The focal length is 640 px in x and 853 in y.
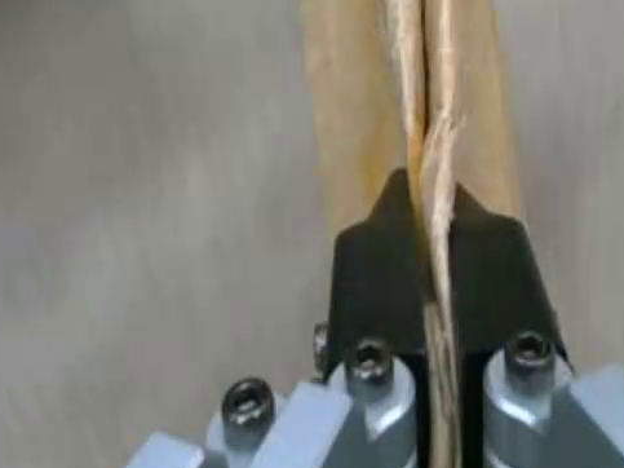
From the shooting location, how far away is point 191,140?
0.33m

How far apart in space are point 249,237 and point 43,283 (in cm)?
9.6

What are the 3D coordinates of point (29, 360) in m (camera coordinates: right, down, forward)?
(-0.123, 0.040, 0.298)

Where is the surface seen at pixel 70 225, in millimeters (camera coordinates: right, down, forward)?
(-115, -4, 319)

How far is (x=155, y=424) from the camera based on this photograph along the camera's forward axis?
0.28 meters

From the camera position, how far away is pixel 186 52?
13.70 inches

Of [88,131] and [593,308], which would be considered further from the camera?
[88,131]

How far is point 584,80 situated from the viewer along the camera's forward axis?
31.8 cm

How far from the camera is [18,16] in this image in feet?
1.21

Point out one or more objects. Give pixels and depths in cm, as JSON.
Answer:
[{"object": "folded paper", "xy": [407, 1], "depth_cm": 11.4}]

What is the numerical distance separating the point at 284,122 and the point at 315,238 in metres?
0.05

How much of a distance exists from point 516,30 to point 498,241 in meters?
0.25

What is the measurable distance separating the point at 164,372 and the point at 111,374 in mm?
23

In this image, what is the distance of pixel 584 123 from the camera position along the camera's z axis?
0.31 metres

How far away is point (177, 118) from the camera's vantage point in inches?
13.16

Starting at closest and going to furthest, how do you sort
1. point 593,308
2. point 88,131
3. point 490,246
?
point 490,246 < point 593,308 < point 88,131

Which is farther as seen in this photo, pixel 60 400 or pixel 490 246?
pixel 60 400

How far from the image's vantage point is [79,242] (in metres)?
0.32
